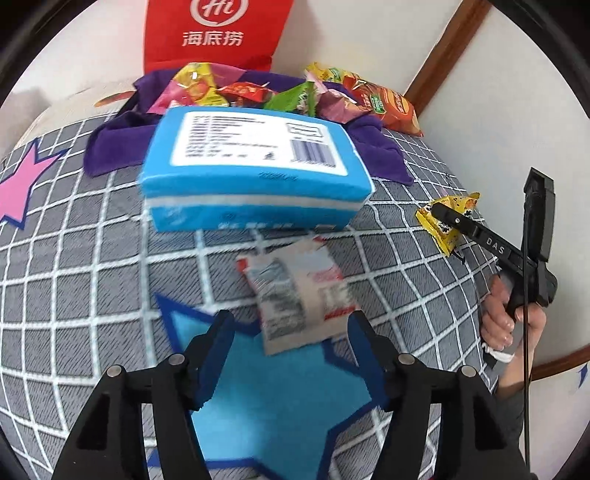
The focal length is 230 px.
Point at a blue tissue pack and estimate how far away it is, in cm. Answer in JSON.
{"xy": [218, 167], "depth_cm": 11.6}
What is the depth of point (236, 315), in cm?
13.6
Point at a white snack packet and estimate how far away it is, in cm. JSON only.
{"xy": [306, 302], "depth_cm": 13.9}
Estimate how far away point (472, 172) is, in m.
0.434
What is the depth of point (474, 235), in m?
0.164
